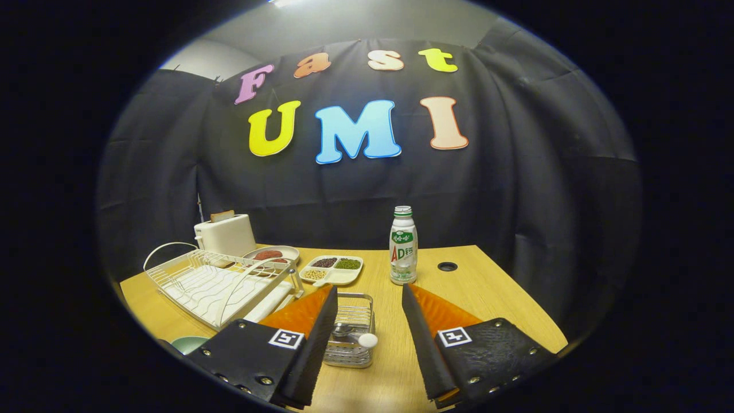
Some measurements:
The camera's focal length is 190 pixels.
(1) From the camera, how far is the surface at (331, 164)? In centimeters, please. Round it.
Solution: The camera is 71 centimetres from the surface at (331, 164).
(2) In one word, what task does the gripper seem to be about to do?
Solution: Grasping
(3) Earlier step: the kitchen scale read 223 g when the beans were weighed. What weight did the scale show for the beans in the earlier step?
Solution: 223 g
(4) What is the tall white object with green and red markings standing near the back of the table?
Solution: A bottle
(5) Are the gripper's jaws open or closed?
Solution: The gripper's jaws are open.
